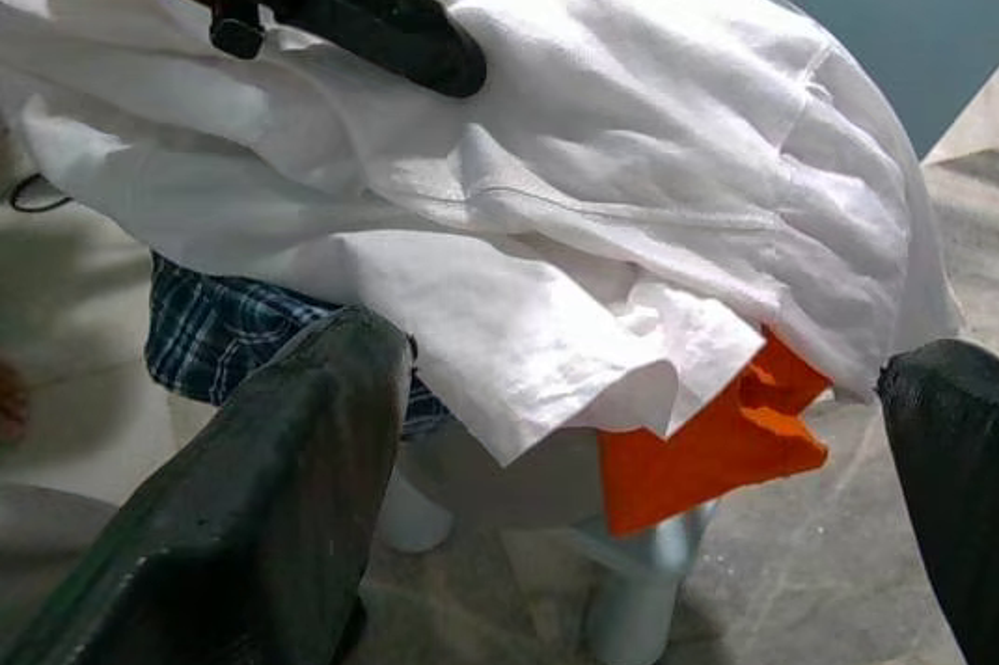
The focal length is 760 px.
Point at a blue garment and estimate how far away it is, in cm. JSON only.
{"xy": [217, 328], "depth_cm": 28.5}
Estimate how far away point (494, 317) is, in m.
0.25
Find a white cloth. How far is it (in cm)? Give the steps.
Location: (677, 174)
Edge pixels: (62, 188), (923, 188)
Apparent size = 923 − 62 = 861 px
Real size ≈ 32.0 cm
Depth = focal length × real size ÷ apparent size = 760 × 32.0 ÷ 861 = 28.2 cm
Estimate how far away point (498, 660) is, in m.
0.76
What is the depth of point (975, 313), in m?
1.02
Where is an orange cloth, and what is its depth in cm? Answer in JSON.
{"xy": [748, 440], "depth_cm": 30.3}
